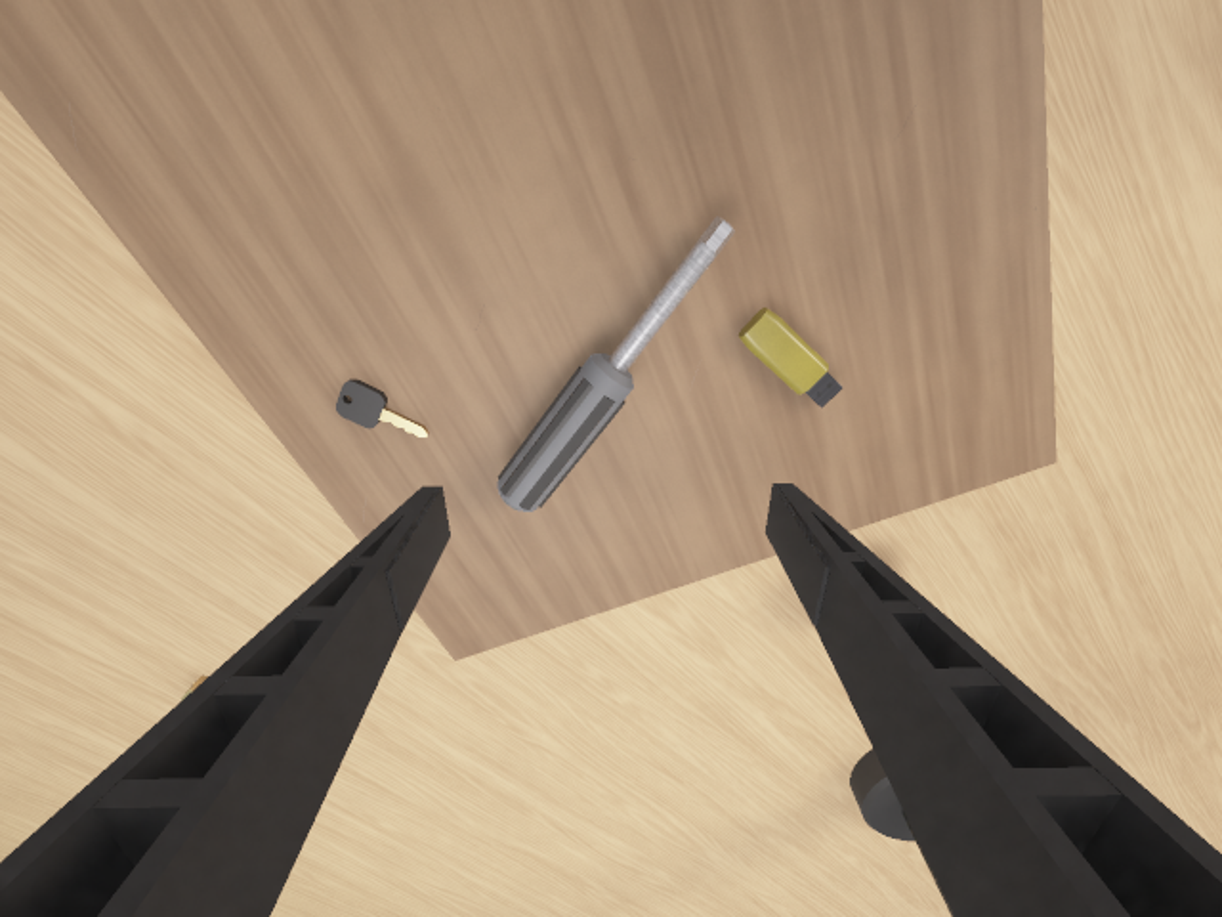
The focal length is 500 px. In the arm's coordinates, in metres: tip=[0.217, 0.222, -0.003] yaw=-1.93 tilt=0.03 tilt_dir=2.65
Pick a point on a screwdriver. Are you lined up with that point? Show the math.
Screwdriver: pixel (598, 390)
Where the gripper would land: (607, 390)
Gap right in the picture ≈ -0.003 m
Gap up in the picture ≈ 0.000 m
Picture right, in the arm's axes = (cos(yaw), sin(yaw)) = (cos(-1.93), sin(-1.93)) = (-0.352, -0.936)
Picture up, in the arm's axes = (-sin(yaw), cos(yaw)) = (0.936, -0.352)
Move = gap right × picture right + gap up × picture up = -0.003 × (-0.352, -0.936) + 0.000 × (0.936, -0.352) = (0.001, 0.003) m
New position = tip + move = (0.217, 0.222) + (0.001, 0.003) = (0.218, 0.225) m
Length of the move = √(0.001² + 0.003²) = 0.003 m
Lined up (within 0.02 m)? 0.003 < 0.02, so yes
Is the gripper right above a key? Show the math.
Key: pixel (373, 407)
Where the gripper would land: (607, 390)
Gap right in the picture ≈ -0.102 m
Gap up in the picture ≈ -0.014 m
Picture right, in the arm's axes = (cos(yaw), sin(yaw)) = (cos(-1.93), sin(-1.93)) = (-0.352, -0.936)
Picture up, in the arm's axes = (-sin(yaw), cos(yaw)) = (0.936, -0.352)
Move = gap right × picture right + gap up × picture up = -0.102 × (-0.352, -0.936) + (-0.014) × (0.936, -0.352) = (0.023, 0.100) m
New position = tip + move = (0.217, 0.222) + (0.023, 0.100) = (0.240, 0.322) m
Length of the move = √(0.023² + 0.100²) = 0.103 m
Lined up (within 0.02 m)? 0.103 ≥ 0.02, so no
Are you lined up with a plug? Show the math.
Plug: pixel (789, 356)
Where the gripper would land: (607, 390)
Gap right in the picture ≈ 0.074 m
Gap up in the picture ≈ 0.010 m
Picture right, in the arm's axes = (cos(yaw), sin(yaw)) = (cos(-1.93), sin(-1.93)) = (-0.352, -0.936)
Picture up, in the arm's axes = (-sin(yaw), cos(yaw)) = (0.936, -0.352)
Move = gap right × picture right + gap up × picture up = 0.074 × (-0.352, -0.936) + 0.010 × (0.936, -0.352) = (-0.017, -0.073) m
New position = tip + move = (0.217, 0.222) + (-0.017, -0.073) = (0.200, 0.149) m
Length of the move = √((-0.017)² + (-0.073)²) = 0.075 m
Lined up (within 0.02 m)? 0.075 ≥ 0.02, so no
